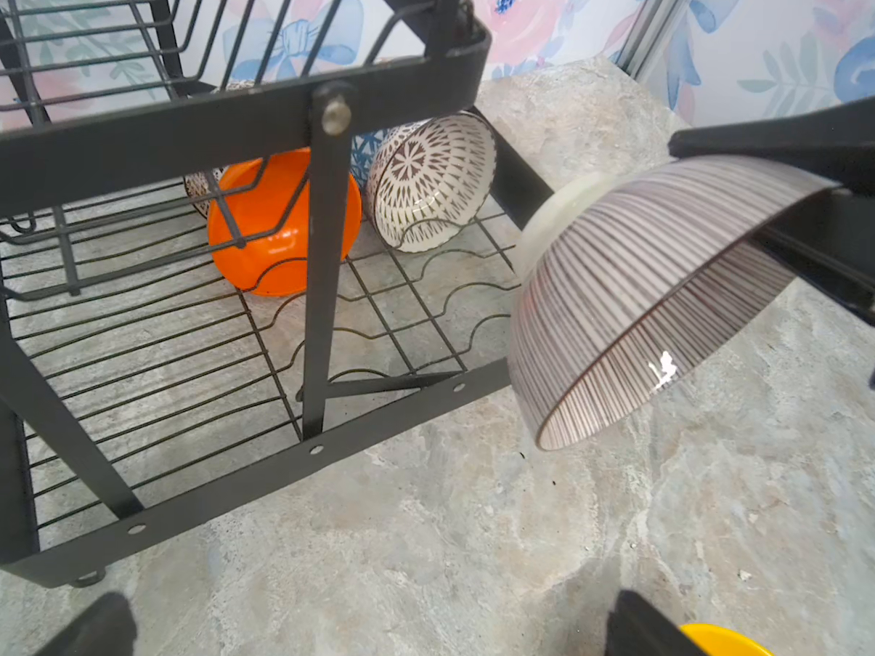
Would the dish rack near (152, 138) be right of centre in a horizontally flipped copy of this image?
Yes
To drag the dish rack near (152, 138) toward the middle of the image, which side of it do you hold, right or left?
Right
